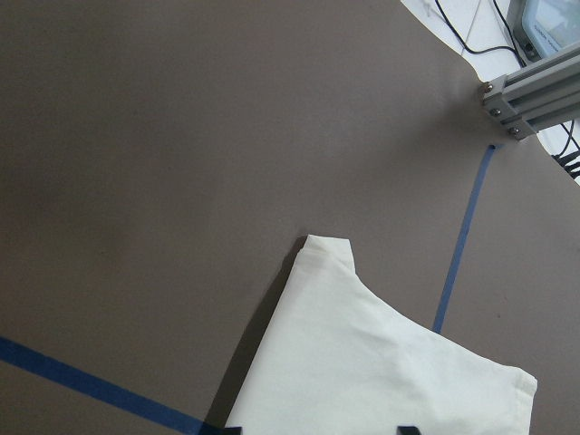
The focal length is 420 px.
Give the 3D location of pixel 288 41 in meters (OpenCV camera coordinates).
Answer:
(-0.001, -0.142, 0.334)

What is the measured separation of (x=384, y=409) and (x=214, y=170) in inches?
8.65

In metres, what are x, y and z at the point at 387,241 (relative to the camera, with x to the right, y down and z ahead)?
(0.081, 0.018, 0.351)

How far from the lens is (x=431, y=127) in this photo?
0.400m

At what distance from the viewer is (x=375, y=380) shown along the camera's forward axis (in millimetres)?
322

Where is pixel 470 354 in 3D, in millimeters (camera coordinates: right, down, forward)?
(162, 121, 379)

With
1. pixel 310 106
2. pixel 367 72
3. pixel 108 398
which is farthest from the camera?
pixel 367 72

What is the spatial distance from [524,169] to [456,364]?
234mm

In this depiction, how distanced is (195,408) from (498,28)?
714mm

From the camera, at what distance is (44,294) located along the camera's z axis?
0.745 feet

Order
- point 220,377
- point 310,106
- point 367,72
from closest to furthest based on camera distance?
point 220,377, point 310,106, point 367,72

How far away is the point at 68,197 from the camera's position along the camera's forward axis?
0.240 metres

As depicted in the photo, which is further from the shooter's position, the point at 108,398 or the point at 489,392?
the point at 489,392

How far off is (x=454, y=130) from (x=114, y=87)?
0.311 meters

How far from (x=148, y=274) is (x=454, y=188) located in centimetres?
29.1

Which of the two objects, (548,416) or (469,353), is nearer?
(469,353)

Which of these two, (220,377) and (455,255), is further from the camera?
(455,255)

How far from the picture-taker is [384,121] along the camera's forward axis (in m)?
0.371

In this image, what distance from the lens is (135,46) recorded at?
0.273 m

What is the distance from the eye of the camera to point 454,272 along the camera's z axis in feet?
1.261

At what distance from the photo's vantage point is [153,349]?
0.817 feet

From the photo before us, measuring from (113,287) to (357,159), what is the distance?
0.688 feet

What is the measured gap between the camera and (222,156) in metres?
0.291
